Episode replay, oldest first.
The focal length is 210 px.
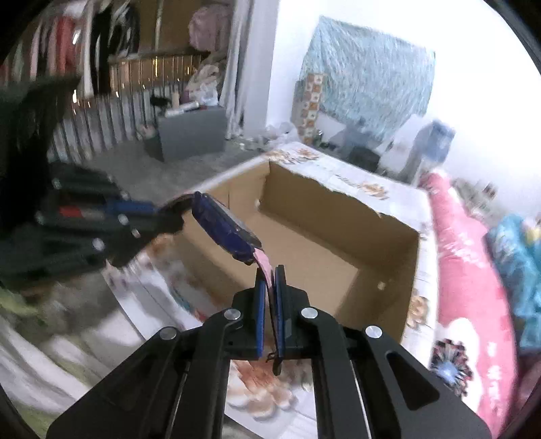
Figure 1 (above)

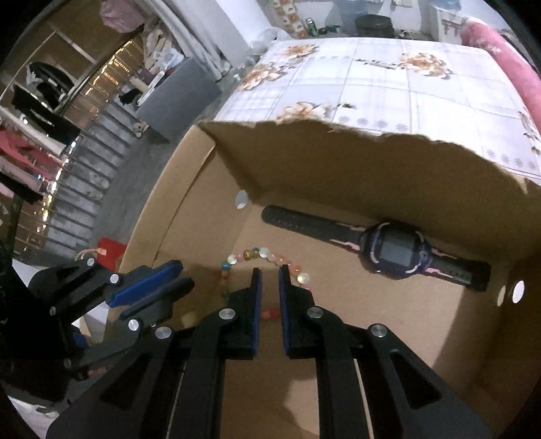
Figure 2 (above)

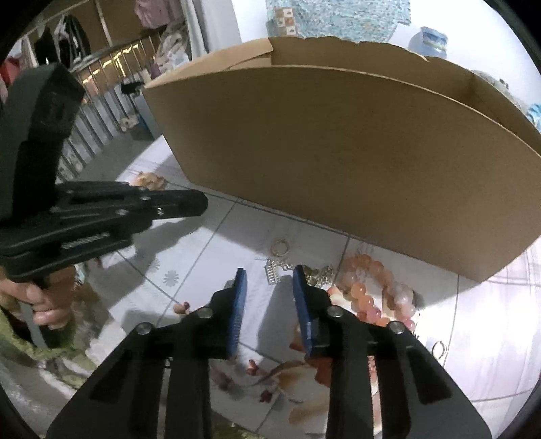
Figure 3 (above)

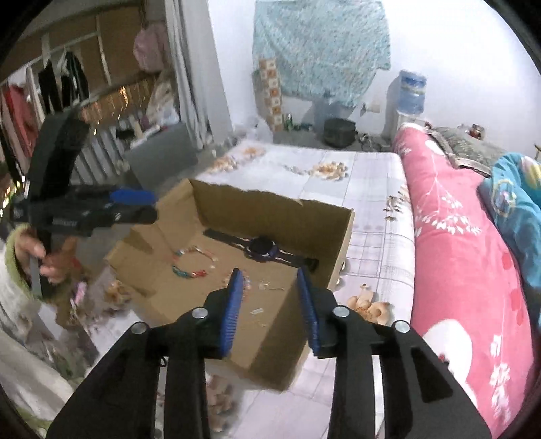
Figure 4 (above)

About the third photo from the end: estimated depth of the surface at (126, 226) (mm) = 1309
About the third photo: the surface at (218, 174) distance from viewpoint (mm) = 172
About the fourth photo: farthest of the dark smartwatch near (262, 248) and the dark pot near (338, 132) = dark pot
